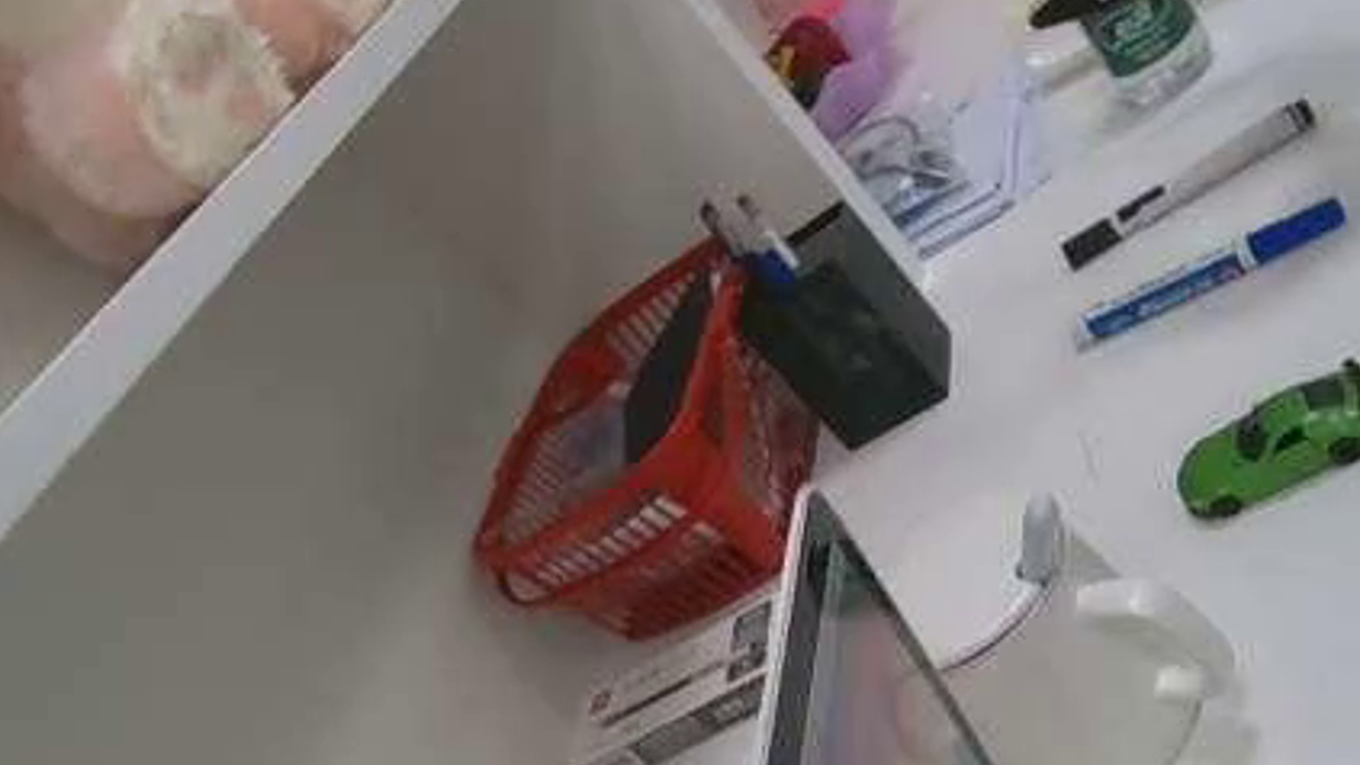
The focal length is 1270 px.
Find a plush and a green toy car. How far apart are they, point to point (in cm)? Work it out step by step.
Plush: at (46, 40), depth ≈ 50.5 cm
Green toy car: at (1316, 425), depth ≈ 48.1 cm
Gap across the image ≈ 52.4 cm
Depth gap = 50.5 − 48.1 = 2.4 cm
Straight-line distance = √(gap across the image² + depth gap²) = √(52.4² + 2.4²) = 52.5 cm
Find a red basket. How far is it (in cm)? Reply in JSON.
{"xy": [660, 548], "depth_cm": 68.8}
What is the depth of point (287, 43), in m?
0.541
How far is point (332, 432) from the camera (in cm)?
71.0
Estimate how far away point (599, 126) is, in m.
0.787
